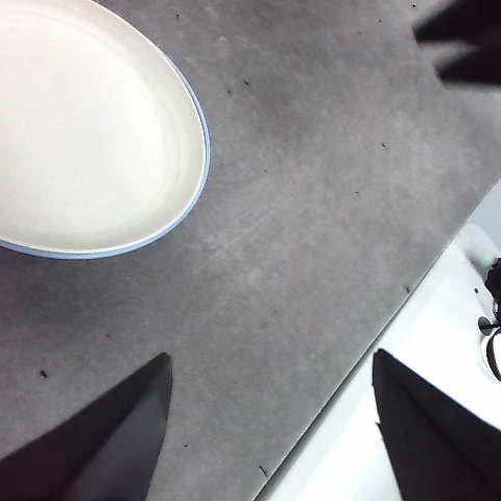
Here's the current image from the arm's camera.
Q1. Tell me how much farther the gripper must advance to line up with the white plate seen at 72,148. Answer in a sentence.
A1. The white plate seen at 72,148 lies ahead of the gripper tips, along the gripper axis, by 22.2 cm.

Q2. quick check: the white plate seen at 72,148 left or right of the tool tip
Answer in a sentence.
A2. Aligning the TCP with the white plate seen at 72,148 requires a shift to the left.

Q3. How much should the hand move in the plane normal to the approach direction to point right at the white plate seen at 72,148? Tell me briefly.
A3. Shift 13.8 cm to the left and 2.3 cm up.

